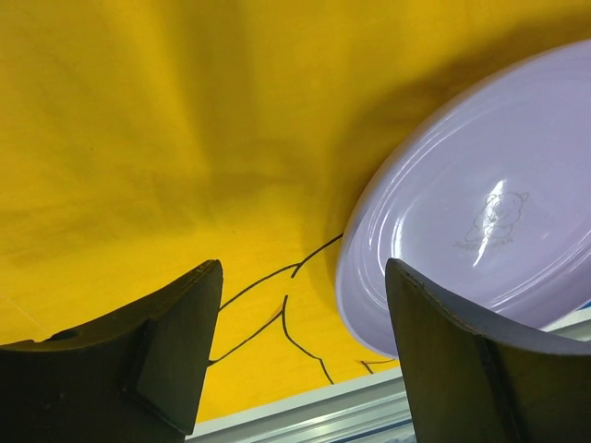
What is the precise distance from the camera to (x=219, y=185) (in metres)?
0.154

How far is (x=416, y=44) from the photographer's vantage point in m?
0.133

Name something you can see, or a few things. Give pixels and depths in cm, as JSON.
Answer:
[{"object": "plate", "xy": [480, 212], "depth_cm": 19.5}]

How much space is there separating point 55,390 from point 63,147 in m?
0.105

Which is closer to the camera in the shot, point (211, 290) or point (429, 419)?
point (429, 419)

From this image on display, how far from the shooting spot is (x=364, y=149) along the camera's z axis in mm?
156

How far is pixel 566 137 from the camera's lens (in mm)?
172

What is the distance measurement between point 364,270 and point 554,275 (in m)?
0.143

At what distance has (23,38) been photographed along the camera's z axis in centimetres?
10.8

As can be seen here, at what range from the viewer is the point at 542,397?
5.3cm

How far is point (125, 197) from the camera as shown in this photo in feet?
0.484

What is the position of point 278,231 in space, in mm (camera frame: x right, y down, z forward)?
(-11, 4, 176)

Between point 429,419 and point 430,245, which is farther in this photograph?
point 430,245

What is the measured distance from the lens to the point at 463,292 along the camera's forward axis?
23.7cm

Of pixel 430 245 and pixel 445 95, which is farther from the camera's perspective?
pixel 430 245

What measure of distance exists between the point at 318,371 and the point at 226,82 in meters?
0.220

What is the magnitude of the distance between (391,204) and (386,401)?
24.6 cm

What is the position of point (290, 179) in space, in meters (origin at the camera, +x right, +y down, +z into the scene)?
(-0.004, -0.019, 0.158)
